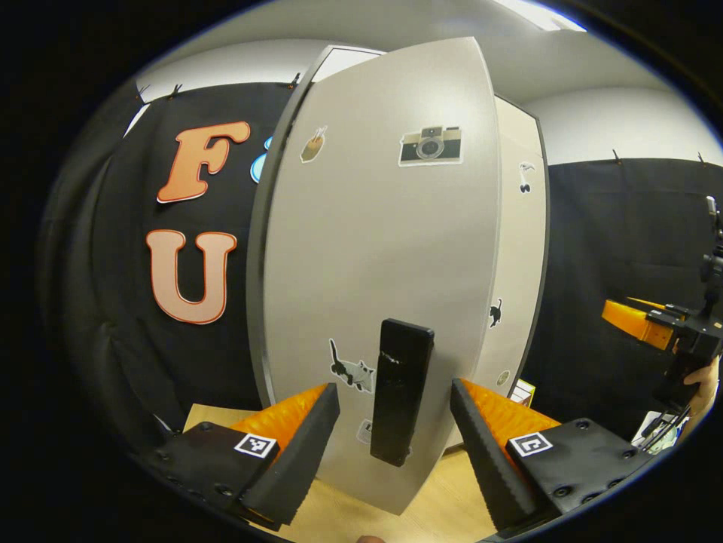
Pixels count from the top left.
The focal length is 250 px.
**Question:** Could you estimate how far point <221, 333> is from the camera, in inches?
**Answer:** 24.4 in

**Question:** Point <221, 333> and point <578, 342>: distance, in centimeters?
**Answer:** 140.2 cm

